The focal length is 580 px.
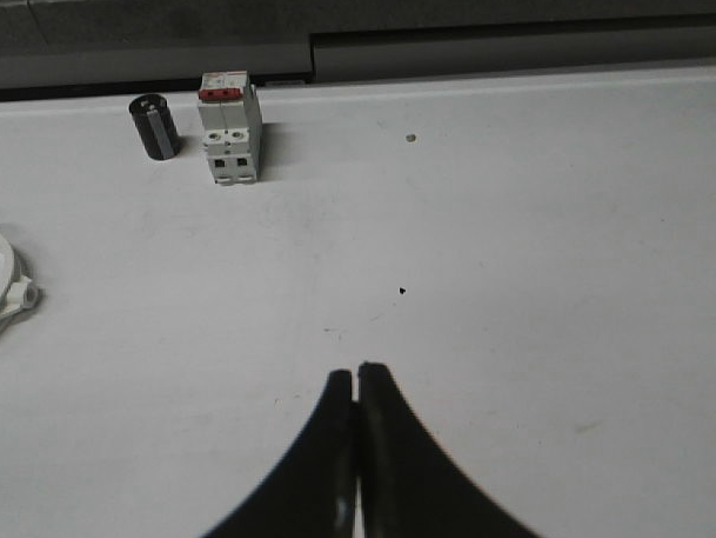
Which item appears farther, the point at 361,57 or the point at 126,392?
the point at 361,57

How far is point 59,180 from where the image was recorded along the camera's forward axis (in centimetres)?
48.0

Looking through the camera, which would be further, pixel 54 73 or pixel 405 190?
pixel 54 73

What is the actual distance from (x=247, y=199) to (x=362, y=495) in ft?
1.248

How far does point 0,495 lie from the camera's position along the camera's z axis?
314 mm

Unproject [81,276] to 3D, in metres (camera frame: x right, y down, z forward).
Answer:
(-0.196, 0.005, 0.414)

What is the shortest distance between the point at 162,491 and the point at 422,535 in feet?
0.940

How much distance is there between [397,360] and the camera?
0.357 meters

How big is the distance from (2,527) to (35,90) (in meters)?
0.419

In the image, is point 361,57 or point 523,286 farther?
point 361,57

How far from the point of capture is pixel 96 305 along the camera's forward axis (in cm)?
39.6

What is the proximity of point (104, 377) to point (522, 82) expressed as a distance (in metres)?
0.433

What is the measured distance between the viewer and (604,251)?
0.407 meters

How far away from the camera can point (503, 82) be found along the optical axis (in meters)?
0.544

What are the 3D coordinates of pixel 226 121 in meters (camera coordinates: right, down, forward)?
(-0.101, -0.112, 0.441)

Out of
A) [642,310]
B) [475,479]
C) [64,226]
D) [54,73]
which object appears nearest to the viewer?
[475,479]

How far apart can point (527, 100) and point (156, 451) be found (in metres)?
0.417

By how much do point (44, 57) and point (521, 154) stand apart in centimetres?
43.6

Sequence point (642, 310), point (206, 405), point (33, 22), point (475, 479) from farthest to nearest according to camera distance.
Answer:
1. point (33, 22)
2. point (642, 310)
3. point (206, 405)
4. point (475, 479)

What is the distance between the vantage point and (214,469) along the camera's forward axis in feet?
1.044

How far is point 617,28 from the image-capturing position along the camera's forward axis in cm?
52.7

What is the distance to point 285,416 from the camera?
33.6 cm

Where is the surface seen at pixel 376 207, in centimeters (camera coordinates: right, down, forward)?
(1.4, -4.7, 44.5)
